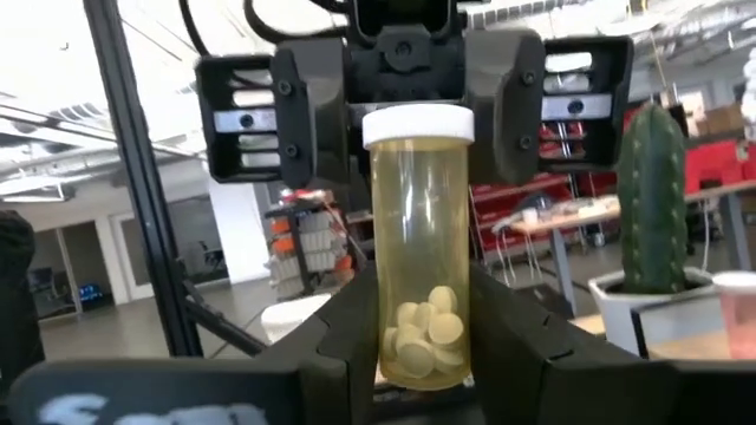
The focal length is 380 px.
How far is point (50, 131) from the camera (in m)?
3.665
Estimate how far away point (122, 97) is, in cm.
53.5
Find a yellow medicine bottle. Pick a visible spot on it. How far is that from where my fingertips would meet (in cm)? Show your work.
Where the fingertips would meet: pixel (416, 279), depth ≈ 10.9 cm
Yellow medicine bottle: pixel (418, 136), depth ≈ 8.8 cm
Forward = object depth - fingertip depth = 8.8 - 10.9 = -2.1 cm
Right of the fingertips ≈ -0.1 cm
Down from the fingertips ≈ -3.7 cm
Distance = √(forward² + right² + down²) = √((-2.1)² + (-0.1)² + (-3.7)²) = 4.3 cm
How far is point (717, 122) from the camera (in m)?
2.992
